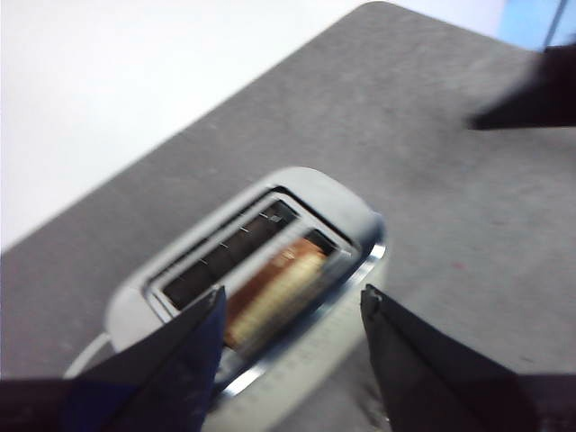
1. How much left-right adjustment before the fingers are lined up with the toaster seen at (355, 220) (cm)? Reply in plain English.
5.8 centimetres right or so.
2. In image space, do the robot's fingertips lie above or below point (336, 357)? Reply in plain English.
In the shot, the robot's fingertips are above point (336, 357).
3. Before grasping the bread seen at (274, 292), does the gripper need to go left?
Yes
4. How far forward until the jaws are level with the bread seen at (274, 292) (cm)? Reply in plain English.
Something like 17.5 centimetres.
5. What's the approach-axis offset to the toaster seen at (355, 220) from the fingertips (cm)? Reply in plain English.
24.4 centimetres or so.
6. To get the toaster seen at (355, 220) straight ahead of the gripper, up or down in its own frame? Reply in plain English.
It's down.
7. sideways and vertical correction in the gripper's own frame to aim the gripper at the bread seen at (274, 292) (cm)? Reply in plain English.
The gripper should go 1.6 centimetres left and 10.2 centimetres down.
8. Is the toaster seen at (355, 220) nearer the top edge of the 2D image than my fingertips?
Yes.
